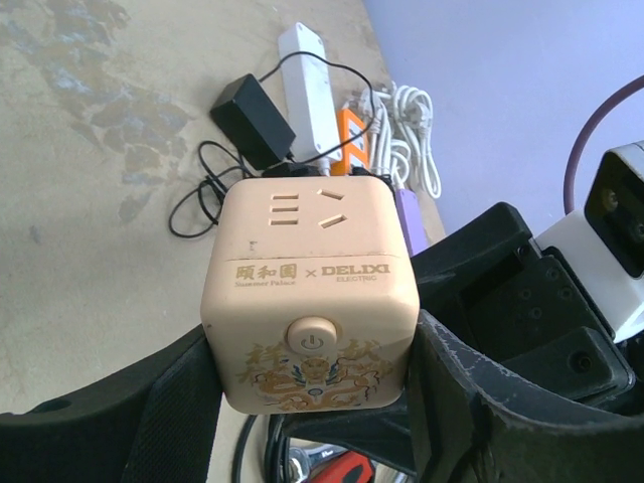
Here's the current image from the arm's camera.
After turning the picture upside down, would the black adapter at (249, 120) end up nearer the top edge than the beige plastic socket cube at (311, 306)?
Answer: no
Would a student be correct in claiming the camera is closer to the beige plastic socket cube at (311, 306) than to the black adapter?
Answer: yes
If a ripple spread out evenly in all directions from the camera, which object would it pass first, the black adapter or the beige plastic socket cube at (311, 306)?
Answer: the beige plastic socket cube
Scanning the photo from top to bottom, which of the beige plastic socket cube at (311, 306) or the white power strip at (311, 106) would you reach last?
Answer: the beige plastic socket cube
